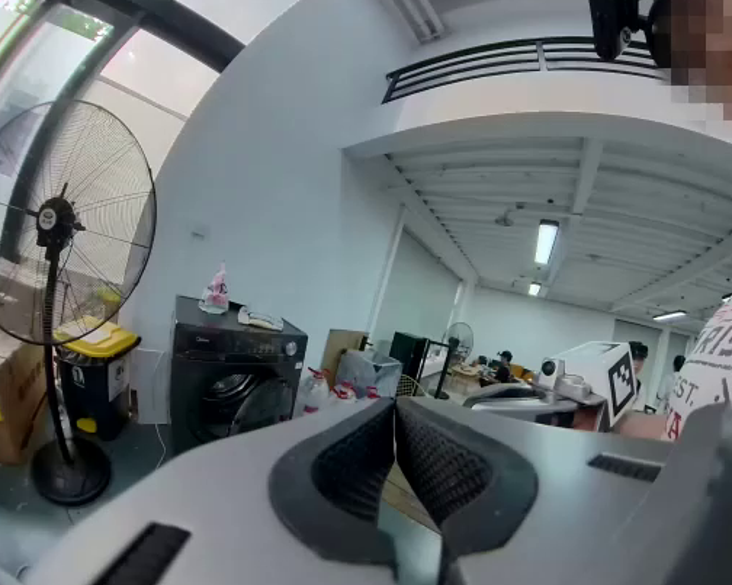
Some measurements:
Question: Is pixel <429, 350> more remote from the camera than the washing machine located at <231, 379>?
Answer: Yes.

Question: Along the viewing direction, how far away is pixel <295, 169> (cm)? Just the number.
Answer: 156.9

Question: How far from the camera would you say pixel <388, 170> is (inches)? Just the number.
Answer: 87.7

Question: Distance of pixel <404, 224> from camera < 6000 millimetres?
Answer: Yes.

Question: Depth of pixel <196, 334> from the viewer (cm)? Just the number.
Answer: 70.9

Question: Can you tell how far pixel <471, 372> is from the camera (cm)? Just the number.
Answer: 429.0

